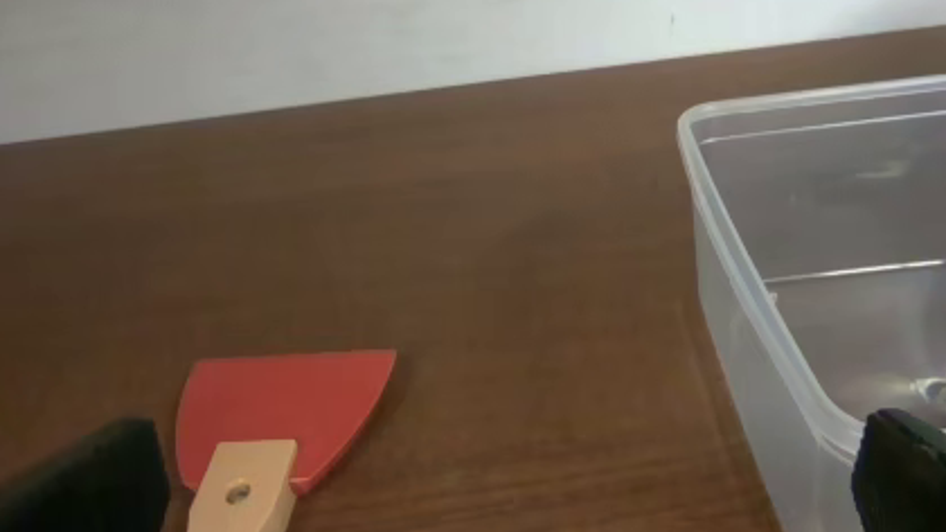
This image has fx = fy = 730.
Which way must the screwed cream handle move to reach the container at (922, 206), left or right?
Right
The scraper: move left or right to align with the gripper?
Right
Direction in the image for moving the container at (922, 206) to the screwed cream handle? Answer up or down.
Down
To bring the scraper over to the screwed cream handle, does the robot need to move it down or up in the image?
Down
